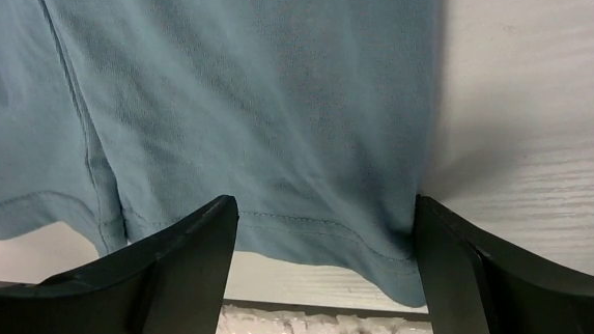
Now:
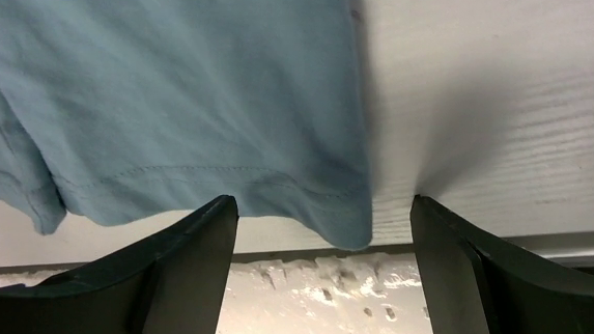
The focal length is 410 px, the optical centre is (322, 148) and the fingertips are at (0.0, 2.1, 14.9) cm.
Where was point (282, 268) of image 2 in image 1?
[304, 320]
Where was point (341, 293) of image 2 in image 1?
out of view
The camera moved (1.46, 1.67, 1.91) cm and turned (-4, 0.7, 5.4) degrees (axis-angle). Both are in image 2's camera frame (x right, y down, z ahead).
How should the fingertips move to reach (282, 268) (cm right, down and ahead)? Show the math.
In image 1: (304, 320)
Lens distortion: small
Without the rotation = (304, 320) rotated by (4, -0.7, -5.4) degrees = (314, 288)
Disparity in x = 314 − 282 = 32 px
Pixels from centre = 314 − 322 = -8 px
Depth = (focal length × move right − pixels from centre × move ahead) / disparity = (410 × 1.46 − (-8) × 1.91) / 32 = (598.6 − (-15.28)) / 32 = 613.88 / 32 = 19.2 cm
Right of the camera = (x − centre x) × depth / focal length = (282 − 322) × 19.2 / 410 = -1.9 cm
Down from the camera = (y − centre y) × depth / focal length = (268 − 148) × 19.2 / 410 = 5.6 cm
From the fingertips = (right, down, depth) − fingertips = (-1.9, 5.6, 19.2) − (0.0, 2.1, 14.9) = (-1.9, 3.5, 4.3) cm
Between the fingers? no
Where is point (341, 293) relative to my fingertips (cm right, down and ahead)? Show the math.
In image 1: out of view, so can't triangulate
Estimated depth ≈ 18.7 cm
Right of the camera = (x − centre x) × depth / focal length = (341 − 322) × 18.7 / 410 = 0.9 cm
Down from the camera = (y − centre y) × depth / focal length = (293 − 148) × 18.7 / 410 = 6.6 cm
From the fingertips = (right, down, depth) − fingertips = (0.9, 6.6, 18.7) − (0.0, 2.1, 14.9) = (0.9, 4.5, 3.8) cm
Between the fingers? no
